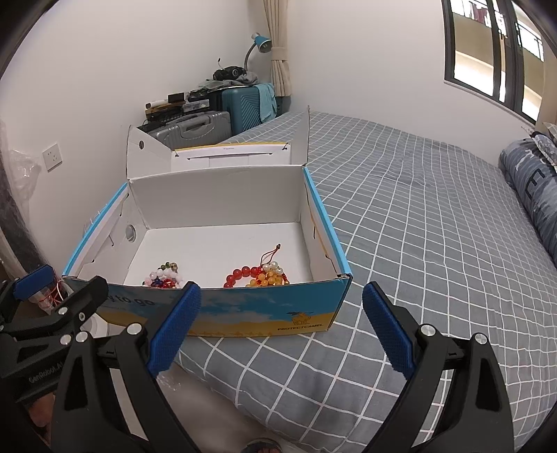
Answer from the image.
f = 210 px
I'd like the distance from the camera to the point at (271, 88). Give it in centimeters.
111.4
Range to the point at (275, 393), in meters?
0.187
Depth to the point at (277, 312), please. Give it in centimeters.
20.4
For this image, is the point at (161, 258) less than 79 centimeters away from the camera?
Yes
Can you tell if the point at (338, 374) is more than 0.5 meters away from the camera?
No
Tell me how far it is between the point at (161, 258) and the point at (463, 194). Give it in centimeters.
95.5
